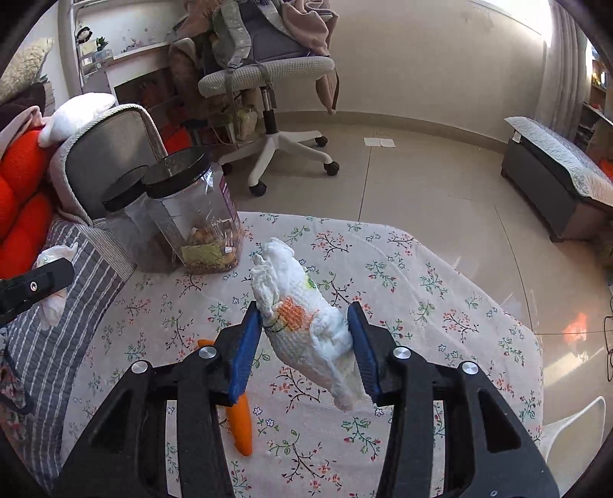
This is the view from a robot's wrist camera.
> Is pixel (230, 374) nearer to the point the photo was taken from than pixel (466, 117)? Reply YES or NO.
YES
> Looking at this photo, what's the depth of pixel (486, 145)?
114.5 centimetres
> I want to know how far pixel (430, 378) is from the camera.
6.2 centimetres
